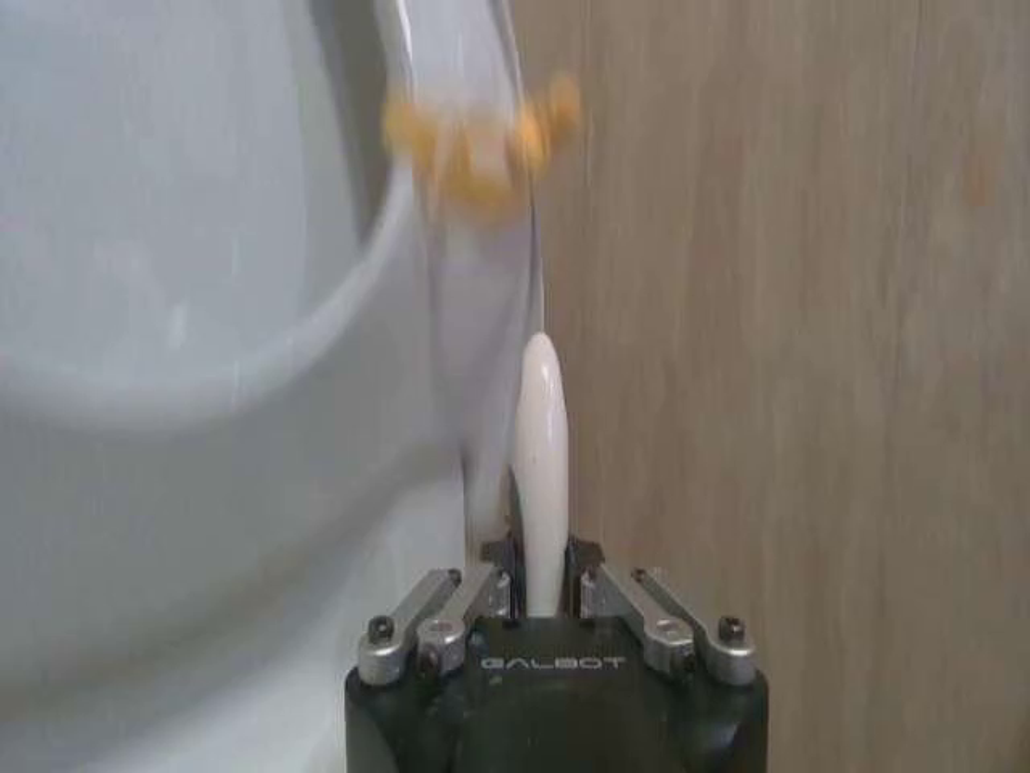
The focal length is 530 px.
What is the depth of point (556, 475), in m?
0.189
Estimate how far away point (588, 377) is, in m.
0.576
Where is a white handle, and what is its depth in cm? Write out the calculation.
Position in the image: (543, 466)
Endpoints: (514, 474), (568, 474)
Size in the image = 568 - 514 = 54 px
True size ≈ 2.0 cm
Depth = focal length · true size / size in the image = 530 · 2.0 / 54 = 19.6 cm
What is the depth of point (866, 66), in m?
0.409
